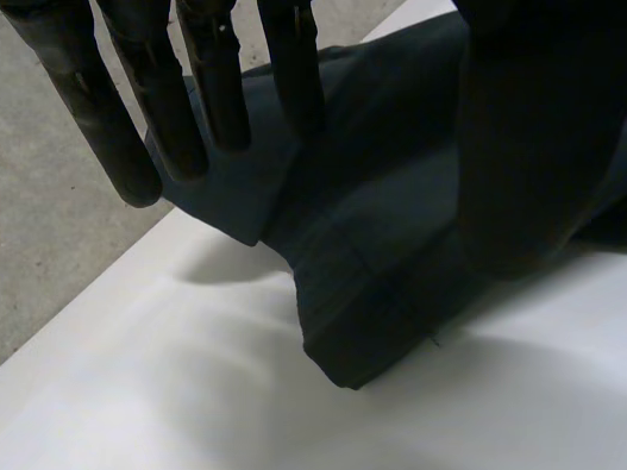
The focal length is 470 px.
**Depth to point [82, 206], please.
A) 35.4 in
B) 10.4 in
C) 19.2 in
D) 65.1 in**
C

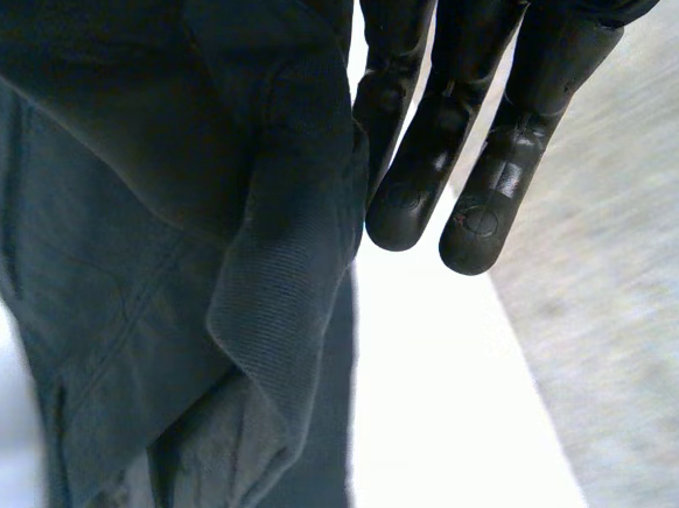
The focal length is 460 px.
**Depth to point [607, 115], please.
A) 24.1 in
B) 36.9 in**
A

